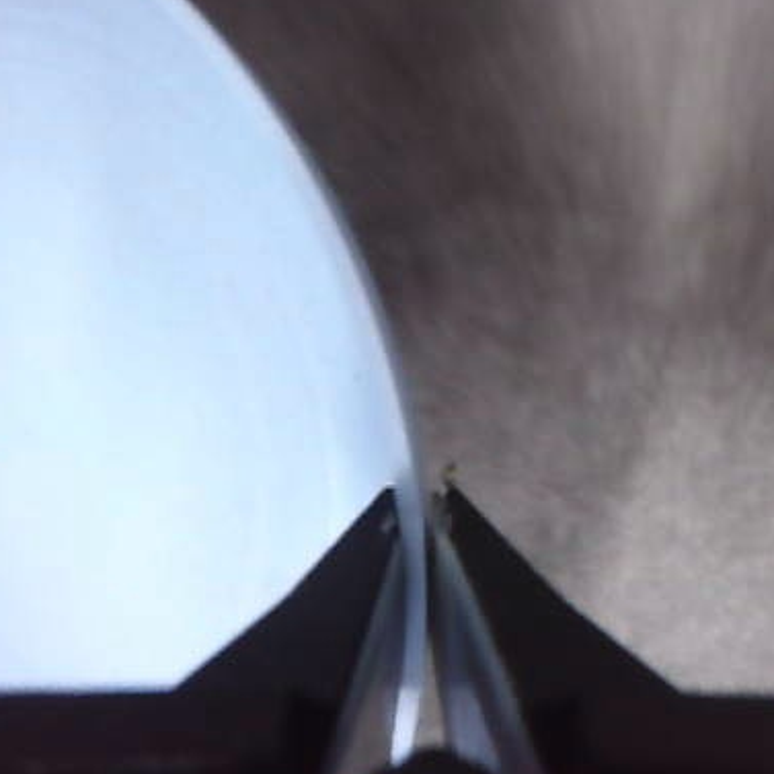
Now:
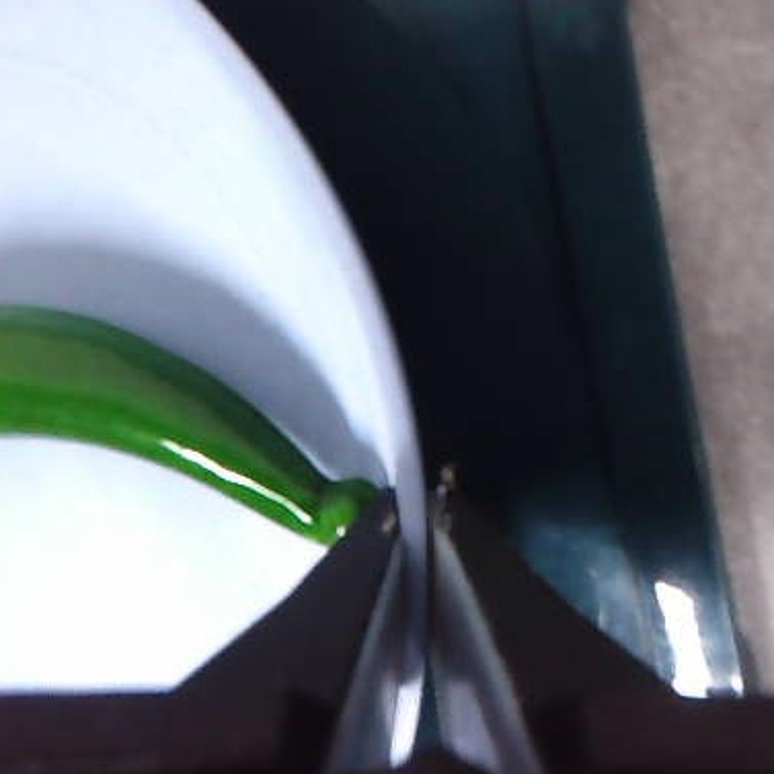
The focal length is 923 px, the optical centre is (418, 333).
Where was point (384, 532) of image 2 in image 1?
on the gripper
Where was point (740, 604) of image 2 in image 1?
out of view
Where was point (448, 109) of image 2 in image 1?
out of view
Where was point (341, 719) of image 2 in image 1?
on the gripper
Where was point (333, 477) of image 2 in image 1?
out of view
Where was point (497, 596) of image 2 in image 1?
on the gripper
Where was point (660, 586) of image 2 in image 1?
out of view
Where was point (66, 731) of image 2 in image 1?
on the gripper
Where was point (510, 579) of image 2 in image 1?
on the gripper
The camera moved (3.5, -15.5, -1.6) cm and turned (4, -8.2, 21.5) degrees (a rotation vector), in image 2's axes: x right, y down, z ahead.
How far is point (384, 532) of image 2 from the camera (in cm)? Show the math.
In image 1: it moves with the camera, so can't triangulate
Estimated depth: about 11.2 cm
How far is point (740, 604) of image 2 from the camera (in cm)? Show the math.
In image 1: out of view, so can't triangulate
Estimated depth: about 13.0 cm
